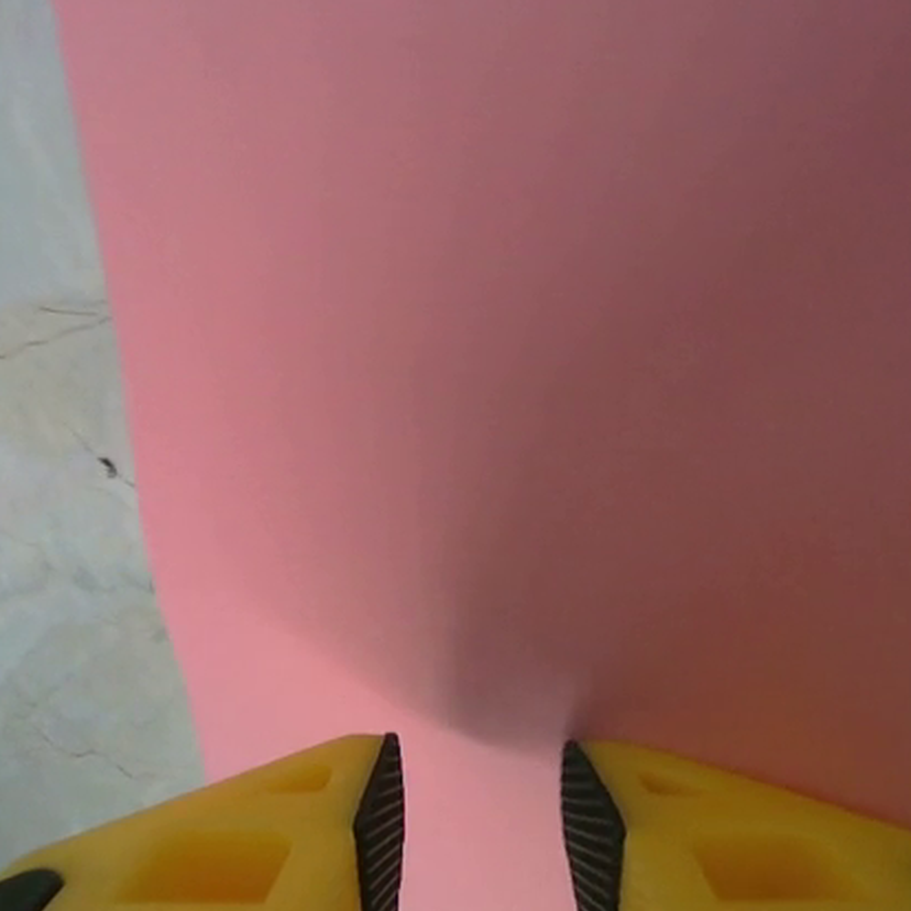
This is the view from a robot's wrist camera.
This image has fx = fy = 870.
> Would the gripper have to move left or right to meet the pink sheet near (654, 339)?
Right.
